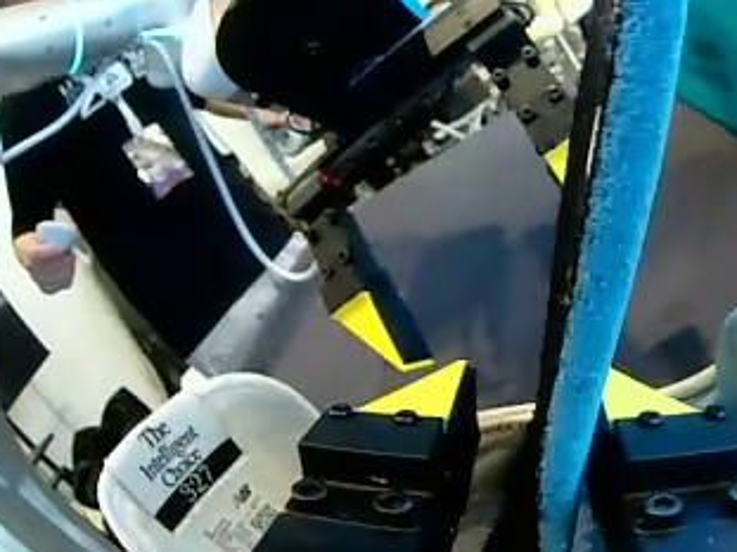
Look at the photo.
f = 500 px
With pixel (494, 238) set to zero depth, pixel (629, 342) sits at -8.6 inches.
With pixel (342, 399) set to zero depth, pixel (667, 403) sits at -14.0 inches.
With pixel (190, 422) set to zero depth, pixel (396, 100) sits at 2.7 inches.
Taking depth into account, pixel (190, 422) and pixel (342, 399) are 12.3 inches apart.
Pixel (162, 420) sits 5.1 inches from the camera.
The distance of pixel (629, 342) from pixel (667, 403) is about 7.8 inches.
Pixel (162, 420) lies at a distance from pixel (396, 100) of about 6.1 inches.
